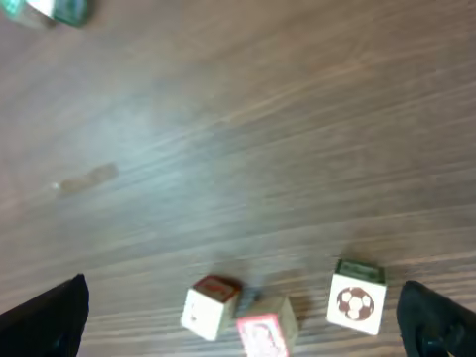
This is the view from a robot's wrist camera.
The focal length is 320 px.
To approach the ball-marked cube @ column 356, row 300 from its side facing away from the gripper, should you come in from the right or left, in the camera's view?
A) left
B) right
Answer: B
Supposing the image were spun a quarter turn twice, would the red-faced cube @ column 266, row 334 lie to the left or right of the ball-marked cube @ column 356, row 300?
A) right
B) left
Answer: A
